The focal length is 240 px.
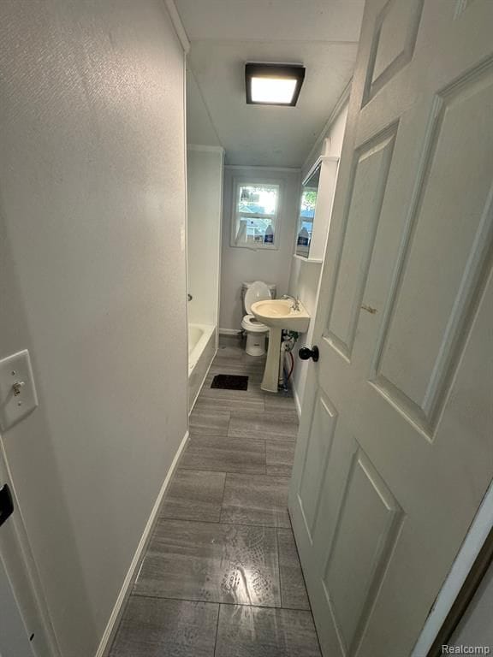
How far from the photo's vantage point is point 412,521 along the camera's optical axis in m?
0.53

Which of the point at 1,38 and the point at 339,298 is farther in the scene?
the point at 339,298

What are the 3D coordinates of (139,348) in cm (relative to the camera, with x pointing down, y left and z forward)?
(8, 44, 100)

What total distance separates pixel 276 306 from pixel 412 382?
2.18 metres

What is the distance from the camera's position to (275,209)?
135 inches

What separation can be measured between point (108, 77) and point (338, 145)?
5.27 feet

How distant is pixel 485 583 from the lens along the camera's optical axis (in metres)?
0.42

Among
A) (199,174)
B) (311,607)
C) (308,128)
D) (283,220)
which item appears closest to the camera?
(311,607)

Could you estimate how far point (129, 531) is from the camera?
3.34ft

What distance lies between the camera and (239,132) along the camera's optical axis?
7.29 feet

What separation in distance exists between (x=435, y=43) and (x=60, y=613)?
63.9 inches

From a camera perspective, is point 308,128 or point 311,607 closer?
point 311,607

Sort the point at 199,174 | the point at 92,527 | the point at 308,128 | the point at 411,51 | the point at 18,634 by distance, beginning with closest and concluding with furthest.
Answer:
1. the point at 18,634
2. the point at 411,51
3. the point at 92,527
4. the point at 308,128
5. the point at 199,174

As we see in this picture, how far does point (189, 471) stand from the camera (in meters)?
1.60

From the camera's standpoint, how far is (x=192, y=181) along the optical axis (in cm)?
279

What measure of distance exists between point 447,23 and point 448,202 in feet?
1.18

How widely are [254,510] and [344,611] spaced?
691mm

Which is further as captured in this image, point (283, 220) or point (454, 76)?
point (283, 220)

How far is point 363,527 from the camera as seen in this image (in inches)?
27.3

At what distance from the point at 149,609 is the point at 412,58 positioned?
1990mm

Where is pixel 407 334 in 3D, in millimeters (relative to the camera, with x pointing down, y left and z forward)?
(13, -375, 563)

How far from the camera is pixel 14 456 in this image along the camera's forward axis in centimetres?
48

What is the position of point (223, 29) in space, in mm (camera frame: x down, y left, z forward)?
(-1412, 107, 1144)
